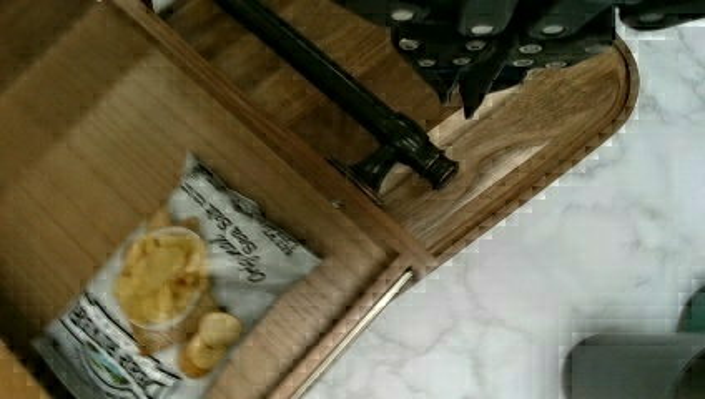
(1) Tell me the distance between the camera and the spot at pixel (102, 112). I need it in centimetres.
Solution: 41.4
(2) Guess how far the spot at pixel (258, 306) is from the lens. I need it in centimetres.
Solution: 35.8
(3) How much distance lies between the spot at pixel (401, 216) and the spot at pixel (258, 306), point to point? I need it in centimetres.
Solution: 12.6
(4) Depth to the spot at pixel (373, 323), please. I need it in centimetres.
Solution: 39.9
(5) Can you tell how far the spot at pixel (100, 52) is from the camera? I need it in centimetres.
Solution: 42.5
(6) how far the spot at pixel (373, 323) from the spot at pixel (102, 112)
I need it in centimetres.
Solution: 27.4
